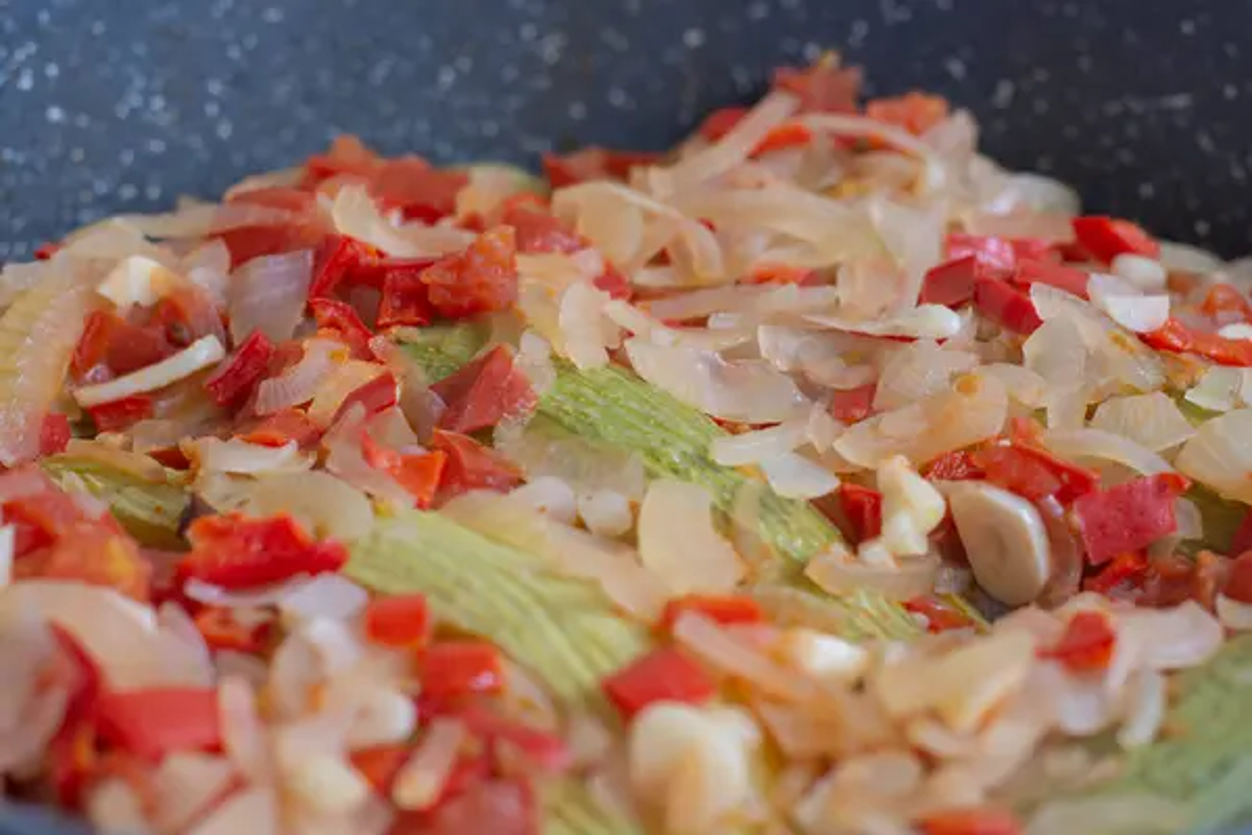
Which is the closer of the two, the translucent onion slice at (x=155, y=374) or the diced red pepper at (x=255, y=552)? diced red pepper
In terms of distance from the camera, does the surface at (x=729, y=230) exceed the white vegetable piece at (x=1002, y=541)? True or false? true
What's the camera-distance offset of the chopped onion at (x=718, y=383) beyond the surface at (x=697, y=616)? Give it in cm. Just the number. 4.3
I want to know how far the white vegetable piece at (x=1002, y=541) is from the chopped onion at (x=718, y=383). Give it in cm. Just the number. 4.5
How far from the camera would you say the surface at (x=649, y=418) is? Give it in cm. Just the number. 28.1
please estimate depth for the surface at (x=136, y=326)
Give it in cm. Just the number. 30.3
